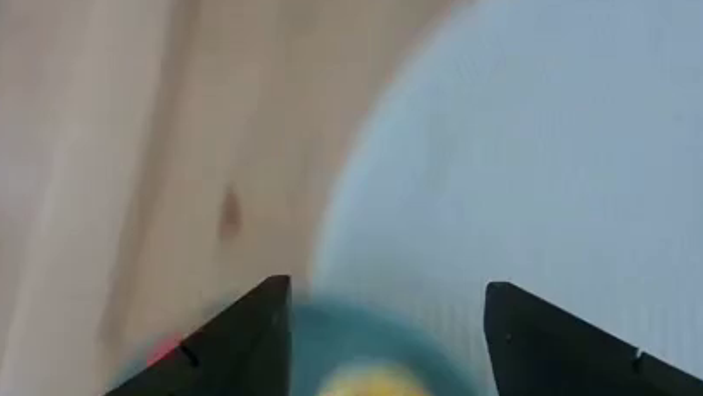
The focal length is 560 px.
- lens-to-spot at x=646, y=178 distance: 22.4 centimetres
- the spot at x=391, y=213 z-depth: 23.7 centimetres
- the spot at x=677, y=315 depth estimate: 21.6 centimetres
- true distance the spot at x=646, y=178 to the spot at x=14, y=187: 28.3 centimetres
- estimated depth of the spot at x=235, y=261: 24.5 centimetres
